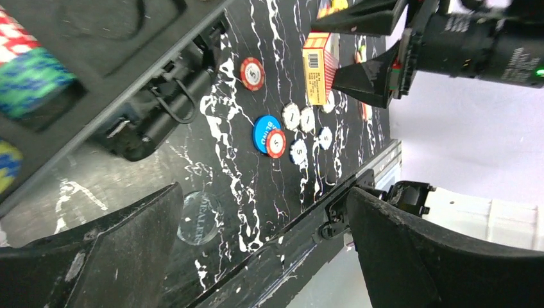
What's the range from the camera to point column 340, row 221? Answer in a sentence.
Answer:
Along the camera's viewing axis, point column 340, row 221 is 52.4 cm out.
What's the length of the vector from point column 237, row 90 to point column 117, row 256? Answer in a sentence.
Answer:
Point column 237, row 90 and point column 117, row 256 are 27.1 cm apart.
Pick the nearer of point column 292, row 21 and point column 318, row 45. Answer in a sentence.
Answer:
Of point column 292, row 21 and point column 318, row 45, the camera is closer to point column 318, row 45.
